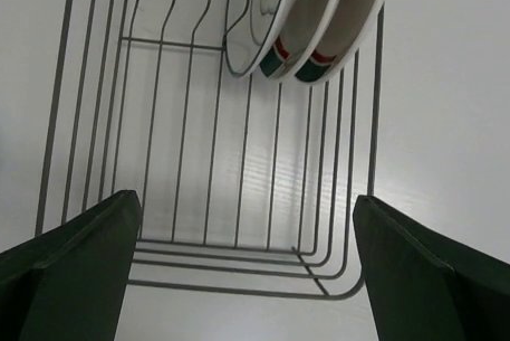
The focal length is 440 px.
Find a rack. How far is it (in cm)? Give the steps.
Location: (241, 168)
Edge pixels: (58, 62), (378, 95)
Apparent size = √((378 − 58)² + (95 − 62)²) = 322 px
Actual size ≈ 33.0 cm
Distance from the camera = focal length × actual size ÷ apparent size = 440 × 33.0 ÷ 322 = 45.1 cm
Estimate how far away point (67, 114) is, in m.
0.438
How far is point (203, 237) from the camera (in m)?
0.431
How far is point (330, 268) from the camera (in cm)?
43.5
